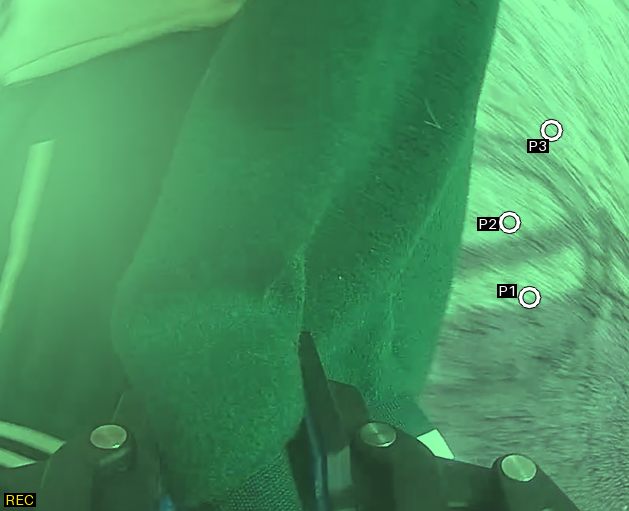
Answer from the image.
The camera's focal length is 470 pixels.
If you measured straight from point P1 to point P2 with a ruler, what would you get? Roughly 47 mm
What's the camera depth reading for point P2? Roughly 272 mm
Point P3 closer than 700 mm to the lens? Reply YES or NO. YES
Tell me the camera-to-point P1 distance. Roughly 260 mm
